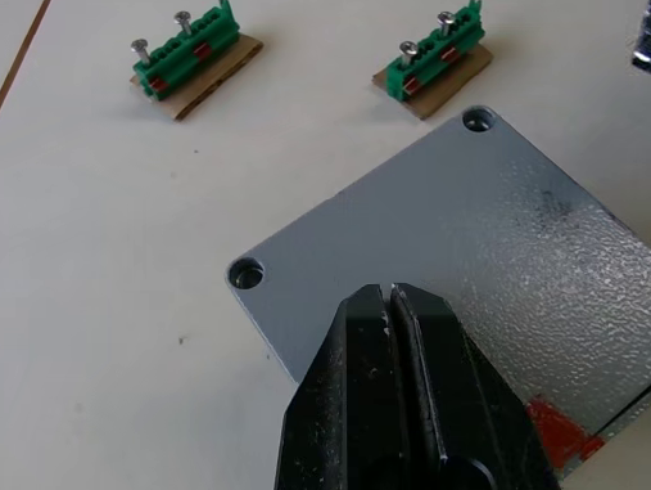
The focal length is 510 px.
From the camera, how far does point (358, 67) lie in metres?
0.21

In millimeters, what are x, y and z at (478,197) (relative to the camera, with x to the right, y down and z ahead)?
(35, -11, 114)

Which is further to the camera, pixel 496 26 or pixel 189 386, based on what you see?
pixel 496 26

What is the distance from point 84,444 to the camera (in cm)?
14.5

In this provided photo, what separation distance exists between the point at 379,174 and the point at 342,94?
0.309 feet

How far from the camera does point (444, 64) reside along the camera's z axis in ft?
0.63

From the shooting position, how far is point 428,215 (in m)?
0.11

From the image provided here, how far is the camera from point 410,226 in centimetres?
11.3

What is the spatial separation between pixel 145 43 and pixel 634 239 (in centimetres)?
17.1

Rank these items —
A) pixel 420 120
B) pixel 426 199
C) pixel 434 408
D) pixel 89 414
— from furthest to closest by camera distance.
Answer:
pixel 420 120, pixel 89 414, pixel 426 199, pixel 434 408

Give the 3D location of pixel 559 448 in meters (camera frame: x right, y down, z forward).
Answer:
(0.041, 0.036, 0.086)

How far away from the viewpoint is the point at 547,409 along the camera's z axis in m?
0.09

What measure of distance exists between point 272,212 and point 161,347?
0.06 metres

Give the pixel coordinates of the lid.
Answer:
(479, 263)

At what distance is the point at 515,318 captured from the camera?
101 millimetres

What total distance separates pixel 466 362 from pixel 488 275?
38 mm

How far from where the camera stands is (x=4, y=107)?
0.21 metres

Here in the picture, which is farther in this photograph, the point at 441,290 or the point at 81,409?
the point at 81,409
